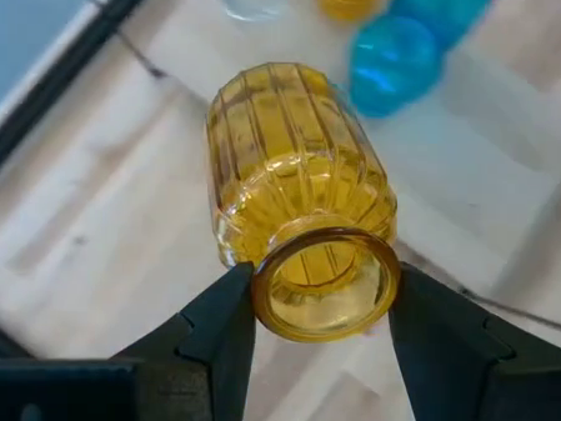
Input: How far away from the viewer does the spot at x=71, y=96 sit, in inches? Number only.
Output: 16.8
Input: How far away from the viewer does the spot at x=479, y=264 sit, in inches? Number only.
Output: 14.6
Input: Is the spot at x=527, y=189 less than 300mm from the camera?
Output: no
